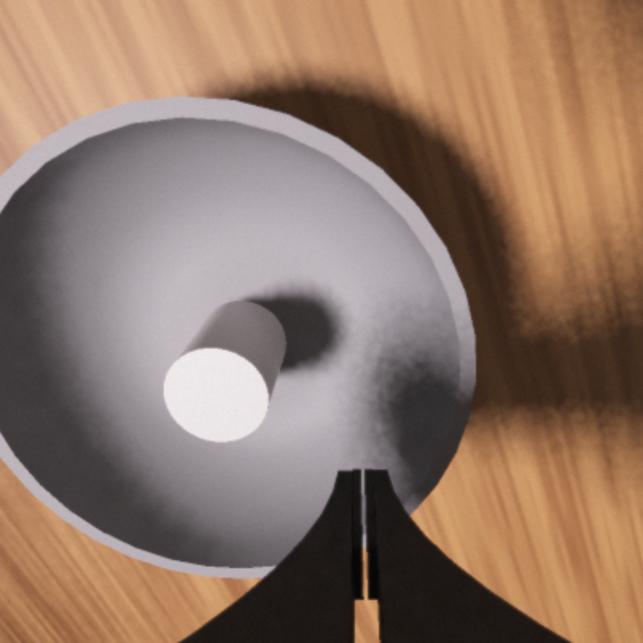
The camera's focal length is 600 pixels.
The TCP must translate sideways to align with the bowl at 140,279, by 2 in left.
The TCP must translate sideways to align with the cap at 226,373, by 1 in left.
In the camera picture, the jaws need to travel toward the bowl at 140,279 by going up.
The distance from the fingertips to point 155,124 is 3 in.
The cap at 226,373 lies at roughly 4 in from the camera.
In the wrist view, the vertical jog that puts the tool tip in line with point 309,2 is 3 in up.
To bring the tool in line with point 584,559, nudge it right.
